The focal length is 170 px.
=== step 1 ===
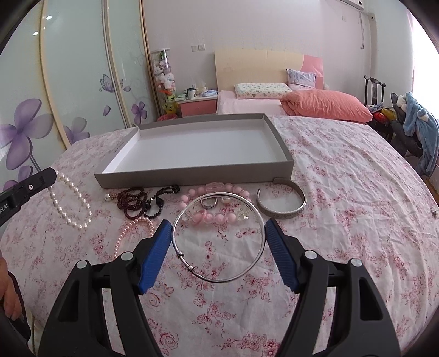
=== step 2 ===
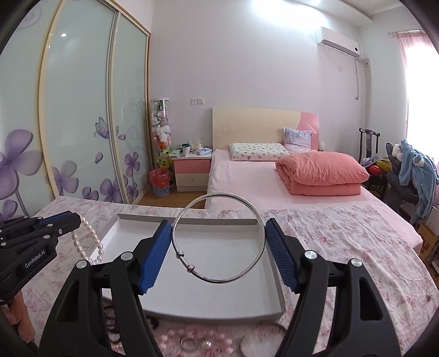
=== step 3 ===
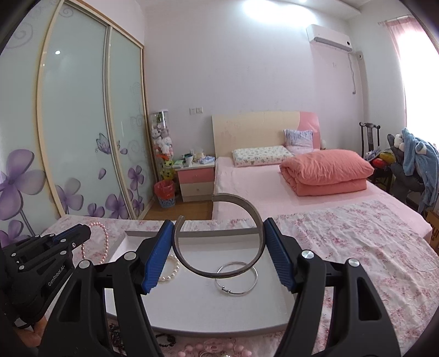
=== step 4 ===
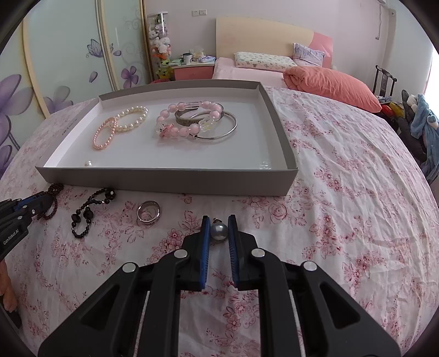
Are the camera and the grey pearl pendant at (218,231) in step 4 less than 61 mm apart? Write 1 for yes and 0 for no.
0
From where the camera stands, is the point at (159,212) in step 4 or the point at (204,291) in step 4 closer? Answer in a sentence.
Of the point at (159,212) in step 4 and the point at (204,291) in step 4, the shallower in depth is the point at (204,291) in step 4.
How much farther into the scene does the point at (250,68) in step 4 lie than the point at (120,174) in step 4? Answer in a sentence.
Along the optical axis, the point at (250,68) in step 4 lies beyond the point at (120,174) in step 4 by 1243 mm.
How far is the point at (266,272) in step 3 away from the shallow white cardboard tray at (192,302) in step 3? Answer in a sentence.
Measured in 3D, the distance from the point at (266,272) in step 3 to the shallow white cardboard tray at (192,302) in step 3 is 130 mm.
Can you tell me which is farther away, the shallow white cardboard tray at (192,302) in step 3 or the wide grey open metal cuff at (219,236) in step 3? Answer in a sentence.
Ranking the shallow white cardboard tray at (192,302) in step 3 and the wide grey open metal cuff at (219,236) in step 3 by depth, the farther comes out as the wide grey open metal cuff.
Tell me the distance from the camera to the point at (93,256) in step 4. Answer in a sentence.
The point at (93,256) in step 4 is at a depth of 103 mm.
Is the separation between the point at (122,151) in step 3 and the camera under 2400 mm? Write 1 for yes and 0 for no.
1
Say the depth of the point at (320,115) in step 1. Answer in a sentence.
The picture puts the point at (320,115) in step 1 at a depth of 962 mm.
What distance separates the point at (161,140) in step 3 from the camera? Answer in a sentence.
The point at (161,140) in step 3 sits 1989 mm from the camera.
